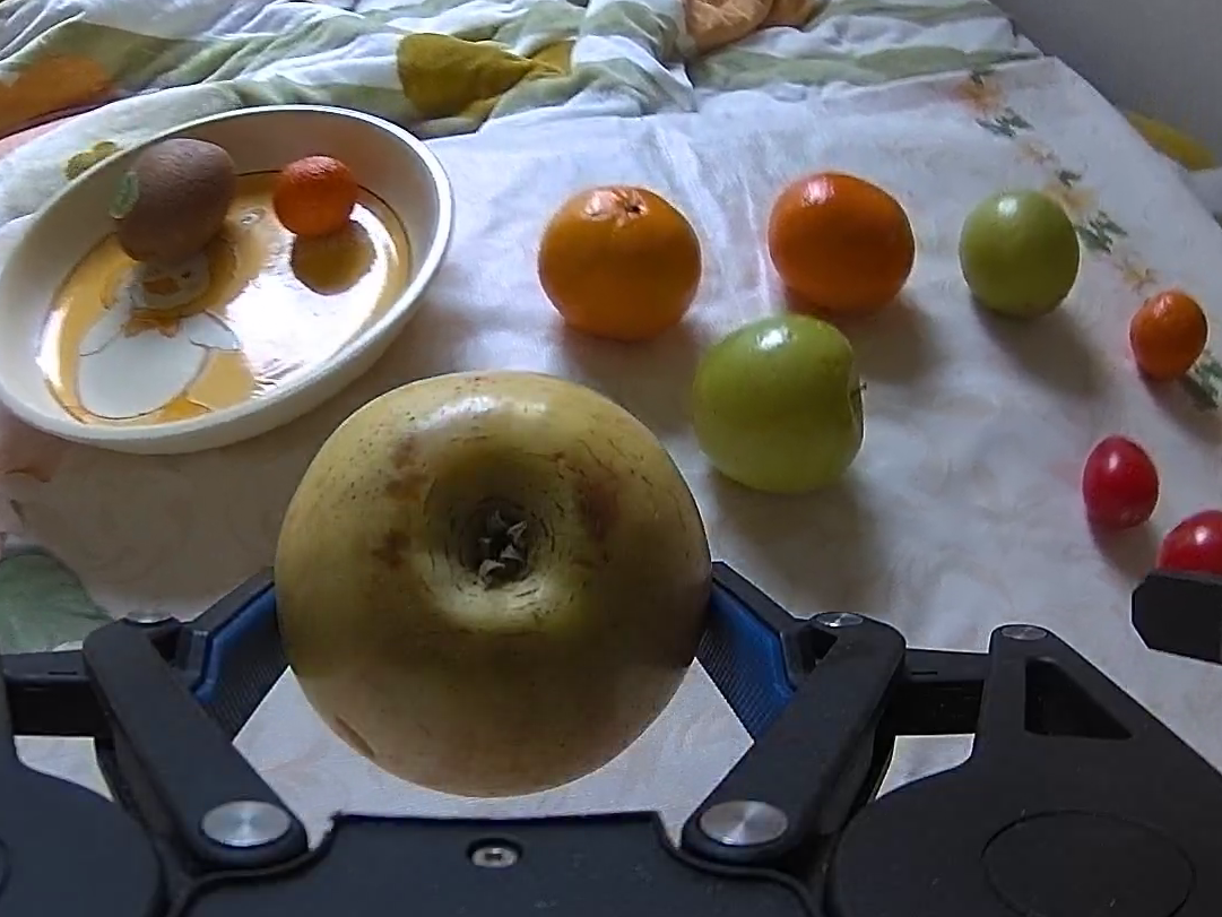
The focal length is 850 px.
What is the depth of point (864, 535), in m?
0.242
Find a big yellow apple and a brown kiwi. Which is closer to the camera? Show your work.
Big yellow apple: at (491, 565), depth ≈ 10.8 cm
Brown kiwi: at (170, 202), depth ≈ 32.2 cm
Compare the depths: 10.8 < 32.2
Answer: big yellow apple
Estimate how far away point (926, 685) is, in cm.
8.7
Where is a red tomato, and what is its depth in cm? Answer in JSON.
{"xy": [1118, 474], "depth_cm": 22.2}
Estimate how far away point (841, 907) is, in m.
0.049
